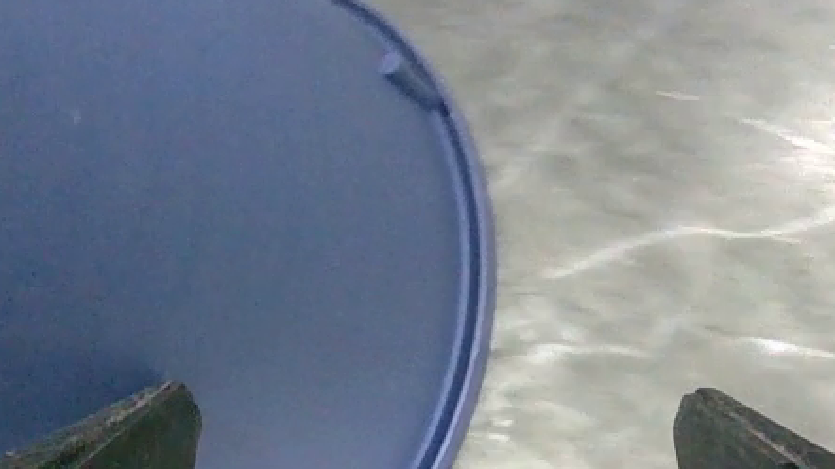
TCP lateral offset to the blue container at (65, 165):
5.8 cm left
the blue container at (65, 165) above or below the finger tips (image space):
above
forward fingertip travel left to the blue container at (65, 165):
1.8 cm
